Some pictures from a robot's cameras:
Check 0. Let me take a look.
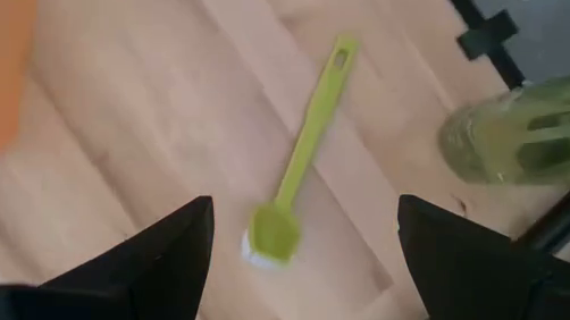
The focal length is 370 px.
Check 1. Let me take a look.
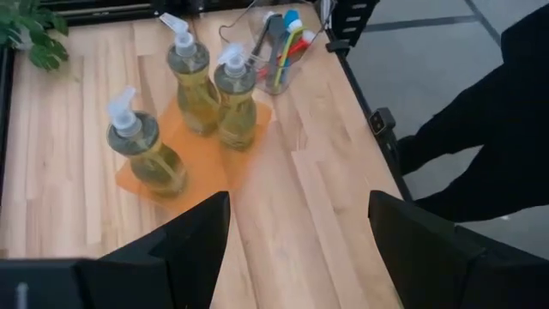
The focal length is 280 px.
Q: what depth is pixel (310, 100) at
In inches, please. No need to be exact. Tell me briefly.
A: The depth of pixel (310, 100) is 25 inches.
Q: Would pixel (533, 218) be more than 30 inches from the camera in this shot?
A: Yes.
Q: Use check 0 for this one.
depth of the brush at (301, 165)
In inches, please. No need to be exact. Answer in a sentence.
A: Looking through the camera, the brush at (301, 165) is about 12 inches away.
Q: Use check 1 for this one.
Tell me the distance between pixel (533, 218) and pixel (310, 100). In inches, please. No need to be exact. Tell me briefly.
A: As the crow flies, pixel (533, 218) to pixel (310, 100) is 64 inches.
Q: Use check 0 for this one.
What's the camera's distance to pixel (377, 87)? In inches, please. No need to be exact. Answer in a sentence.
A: The estimated depth of pixel (377, 87) from the camera is 13 inches.
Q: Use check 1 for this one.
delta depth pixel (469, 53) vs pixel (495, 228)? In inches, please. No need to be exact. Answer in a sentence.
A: From the viewpoint, pixel (469, 53) is farther than pixel (495, 228) by approximately 23 inches.
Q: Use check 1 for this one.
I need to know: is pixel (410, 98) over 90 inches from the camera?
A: No.
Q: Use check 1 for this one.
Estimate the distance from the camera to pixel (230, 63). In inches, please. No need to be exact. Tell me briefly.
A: The camera is separated from pixel (230, 63) by 15 inches.
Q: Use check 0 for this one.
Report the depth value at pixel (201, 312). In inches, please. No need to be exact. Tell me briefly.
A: The depth at pixel (201, 312) is 11 inches.
